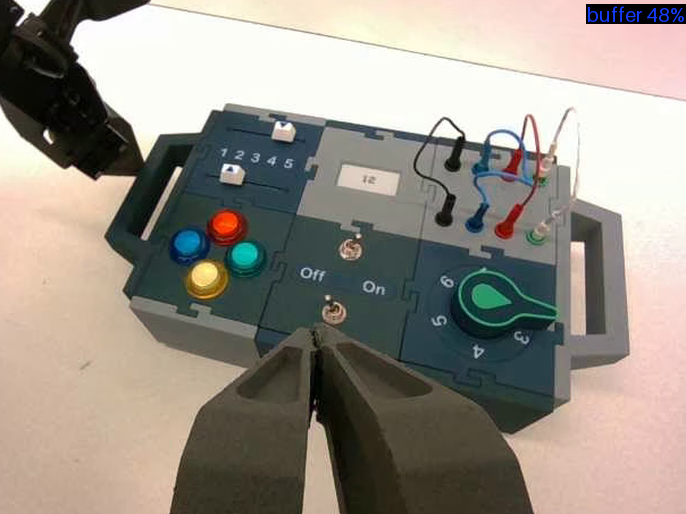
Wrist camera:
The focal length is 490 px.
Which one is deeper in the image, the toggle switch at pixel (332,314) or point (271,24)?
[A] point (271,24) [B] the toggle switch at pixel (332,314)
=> A
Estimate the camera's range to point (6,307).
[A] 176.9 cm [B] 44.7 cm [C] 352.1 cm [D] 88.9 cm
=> B
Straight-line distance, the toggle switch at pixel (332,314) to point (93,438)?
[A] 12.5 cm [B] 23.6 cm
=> B
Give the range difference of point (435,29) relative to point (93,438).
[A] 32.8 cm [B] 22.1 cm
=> B
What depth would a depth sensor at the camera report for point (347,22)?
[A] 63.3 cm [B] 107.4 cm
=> A
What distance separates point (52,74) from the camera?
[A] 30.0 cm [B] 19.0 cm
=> A
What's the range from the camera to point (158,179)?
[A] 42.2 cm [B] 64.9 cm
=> A
